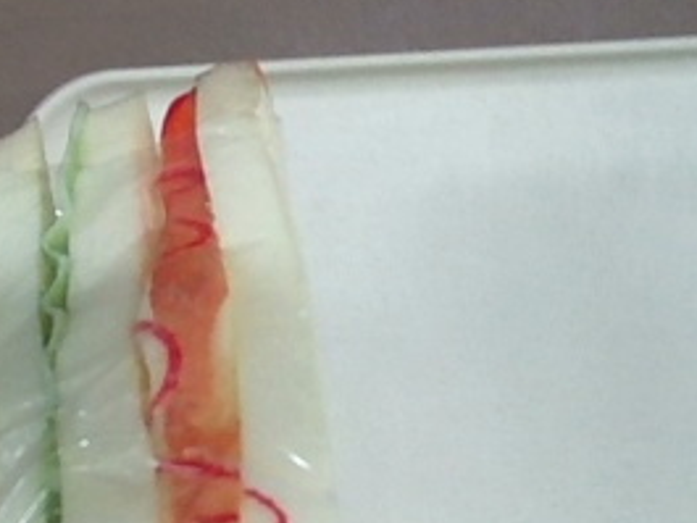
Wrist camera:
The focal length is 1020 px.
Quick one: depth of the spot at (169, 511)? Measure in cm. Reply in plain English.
12.3 centimetres from the camera.
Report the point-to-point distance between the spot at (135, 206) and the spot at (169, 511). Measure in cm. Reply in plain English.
Just about 5.3 centimetres.
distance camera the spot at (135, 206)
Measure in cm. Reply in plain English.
15.7 centimetres from the camera.
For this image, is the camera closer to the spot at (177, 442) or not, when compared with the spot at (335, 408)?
Yes
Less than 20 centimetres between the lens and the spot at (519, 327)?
No
